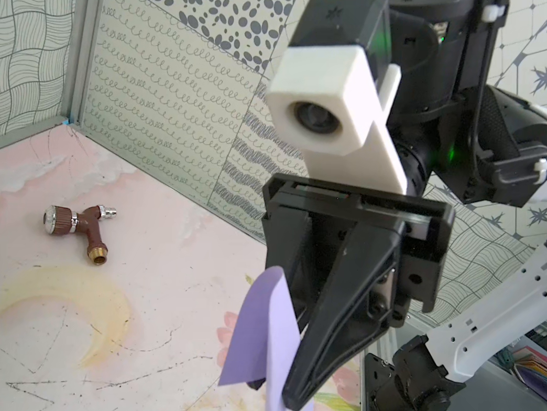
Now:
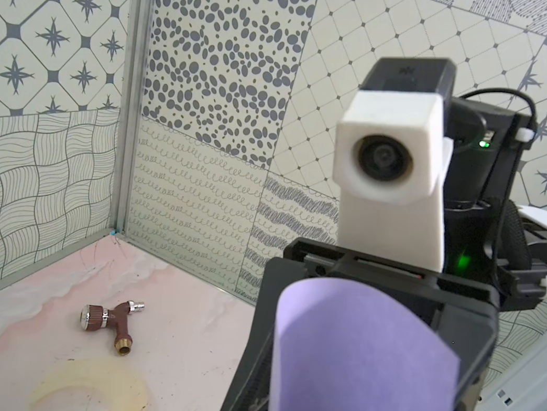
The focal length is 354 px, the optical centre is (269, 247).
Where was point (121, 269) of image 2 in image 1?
[83, 167]
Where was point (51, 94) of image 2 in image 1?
out of view
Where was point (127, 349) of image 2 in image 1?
[103, 259]
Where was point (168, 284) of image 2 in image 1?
[139, 191]
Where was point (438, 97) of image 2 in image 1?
moved
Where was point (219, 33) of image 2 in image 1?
out of view
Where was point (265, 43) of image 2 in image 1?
out of view
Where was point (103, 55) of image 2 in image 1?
out of view
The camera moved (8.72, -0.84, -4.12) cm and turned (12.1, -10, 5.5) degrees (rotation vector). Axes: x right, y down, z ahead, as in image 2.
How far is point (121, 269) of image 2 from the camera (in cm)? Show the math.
Same point in image 1: (83, 167)
Lens distortion: small
Without the rotation = (83, 167) rotated by (-12.1, 10, -5.5) degrees = (156, 260)
Parallax in x = 156 - 121 = 35 px
Pixels from centre = 156 - 269 = -113 px
Depth = (focal length · move right - pixels from centre · move ahead) / parallax = (354 · 8.72 - (-113) · (-4.12)) / 35 = (3086.88 - 465.56) / 35 = 2621.32 / 35 = 74.9 cm
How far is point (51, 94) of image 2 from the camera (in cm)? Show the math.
Same point in image 1: out of view, so can't triangulate
Depth by eye ≈ 60.7 cm
